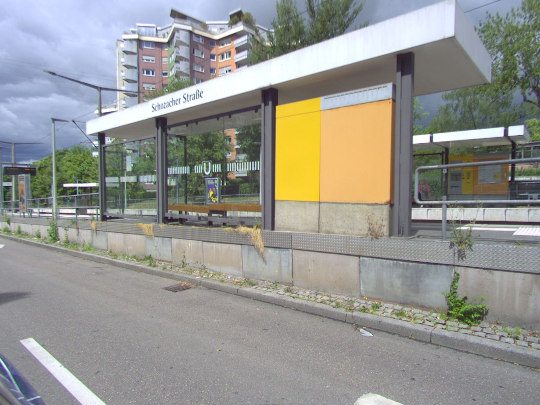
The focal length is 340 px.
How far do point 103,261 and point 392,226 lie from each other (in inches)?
301

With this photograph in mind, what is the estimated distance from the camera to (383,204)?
4.45 meters

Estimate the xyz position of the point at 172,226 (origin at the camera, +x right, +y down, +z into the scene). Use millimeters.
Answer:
(-2294, 545, 7969)

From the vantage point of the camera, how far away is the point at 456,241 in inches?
151

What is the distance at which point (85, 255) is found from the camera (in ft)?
32.4

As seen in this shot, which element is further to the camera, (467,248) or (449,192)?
(449,192)

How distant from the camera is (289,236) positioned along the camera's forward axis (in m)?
5.47

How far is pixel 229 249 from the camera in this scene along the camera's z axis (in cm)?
646

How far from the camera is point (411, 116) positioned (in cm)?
420

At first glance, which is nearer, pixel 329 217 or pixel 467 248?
pixel 467 248

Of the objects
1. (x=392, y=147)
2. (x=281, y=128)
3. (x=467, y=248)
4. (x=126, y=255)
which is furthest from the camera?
(x=126, y=255)

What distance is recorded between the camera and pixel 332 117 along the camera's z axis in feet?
16.2

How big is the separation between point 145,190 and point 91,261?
58.9 metres

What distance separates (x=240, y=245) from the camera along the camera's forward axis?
6241mm

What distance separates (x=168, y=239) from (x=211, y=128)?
135 inches

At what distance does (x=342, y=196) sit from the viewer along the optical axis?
4858 millimetres

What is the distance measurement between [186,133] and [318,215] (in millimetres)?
6568

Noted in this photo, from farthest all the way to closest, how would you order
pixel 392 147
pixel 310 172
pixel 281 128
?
pixel 281 128, pixel 310 172, pixel 392 147

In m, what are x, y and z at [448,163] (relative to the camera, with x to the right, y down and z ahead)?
(2.12, -0.45, 3.98)

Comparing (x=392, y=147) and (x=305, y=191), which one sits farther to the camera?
(x=305, y=191)

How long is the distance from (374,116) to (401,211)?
4.25 ft

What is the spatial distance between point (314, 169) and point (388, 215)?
133 cm

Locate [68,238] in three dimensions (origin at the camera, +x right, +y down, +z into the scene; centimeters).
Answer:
(-739, 128, 1245)
